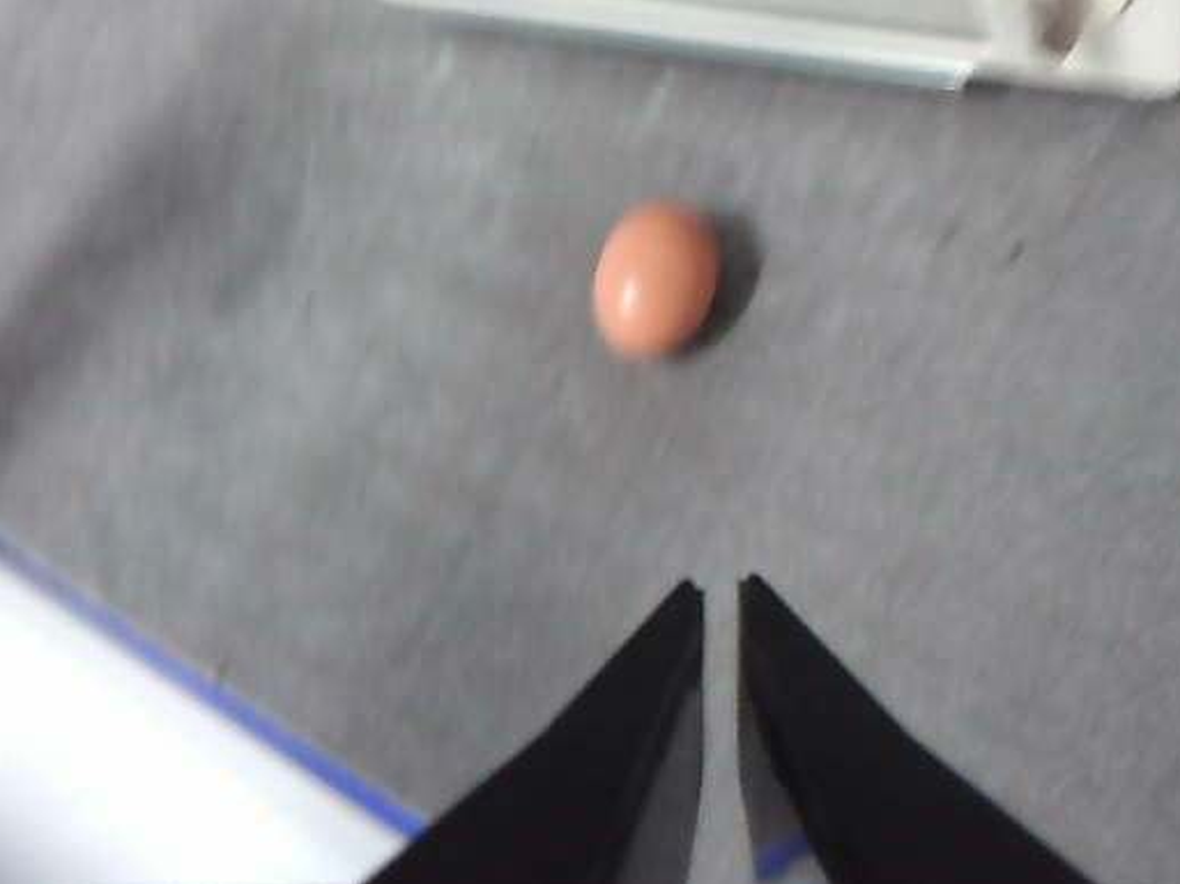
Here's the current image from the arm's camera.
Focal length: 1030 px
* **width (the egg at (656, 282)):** 4 centimetres.
